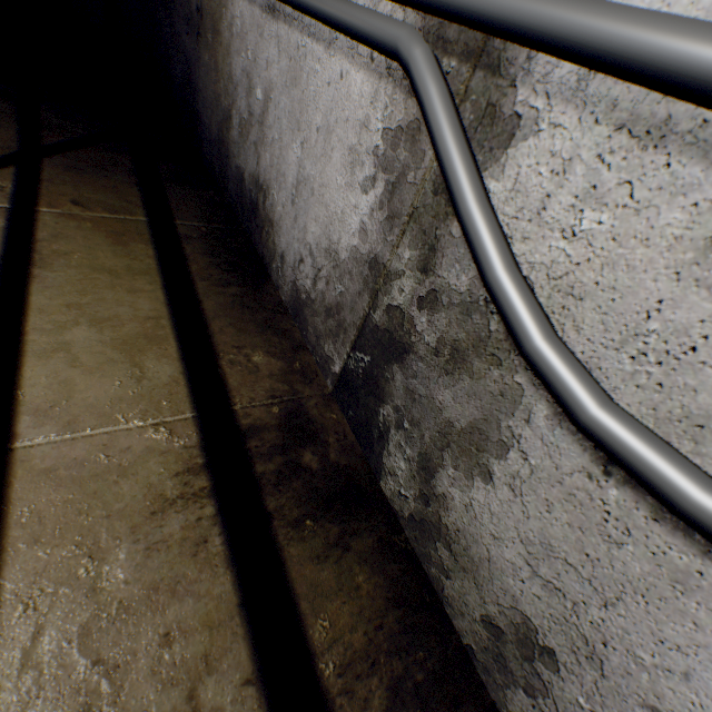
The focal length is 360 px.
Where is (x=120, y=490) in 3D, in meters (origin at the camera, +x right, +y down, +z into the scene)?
(-0.61, 0.35, 0.93)

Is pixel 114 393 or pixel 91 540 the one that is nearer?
pixel 91 540

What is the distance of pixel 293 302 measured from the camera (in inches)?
64.7

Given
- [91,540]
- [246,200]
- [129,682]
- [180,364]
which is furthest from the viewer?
[246,200]

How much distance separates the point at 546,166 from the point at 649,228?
21 centimetres

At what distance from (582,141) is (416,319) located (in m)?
0.50

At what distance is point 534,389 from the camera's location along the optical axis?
0.70 metres

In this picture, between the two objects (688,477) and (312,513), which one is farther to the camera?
(312,513)

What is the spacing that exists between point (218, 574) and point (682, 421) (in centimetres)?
99

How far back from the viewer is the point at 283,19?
1420 mm

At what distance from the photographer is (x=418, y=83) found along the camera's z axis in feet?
2.39

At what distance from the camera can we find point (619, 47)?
454 mm

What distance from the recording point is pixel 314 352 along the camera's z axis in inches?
59.6

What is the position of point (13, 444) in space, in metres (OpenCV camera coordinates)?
(-0.88, 0.23, 0.92)

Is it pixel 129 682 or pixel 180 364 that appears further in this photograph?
pixel 180 364

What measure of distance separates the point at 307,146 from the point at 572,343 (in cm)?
122

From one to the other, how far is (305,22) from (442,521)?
1723mm

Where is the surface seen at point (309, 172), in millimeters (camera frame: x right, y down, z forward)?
(-179, -708, 1378)

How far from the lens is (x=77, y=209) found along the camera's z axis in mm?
1697

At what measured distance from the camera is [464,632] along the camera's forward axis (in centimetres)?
94

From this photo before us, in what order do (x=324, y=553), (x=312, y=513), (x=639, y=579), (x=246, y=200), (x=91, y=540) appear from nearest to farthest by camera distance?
(x=639, y=579)
(x=91, y=540)
(x=324, y=553)
(x=312, y=513)
(x=246, y=200)

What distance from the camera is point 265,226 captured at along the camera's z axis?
1.84 meters

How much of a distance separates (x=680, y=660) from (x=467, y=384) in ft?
1.81
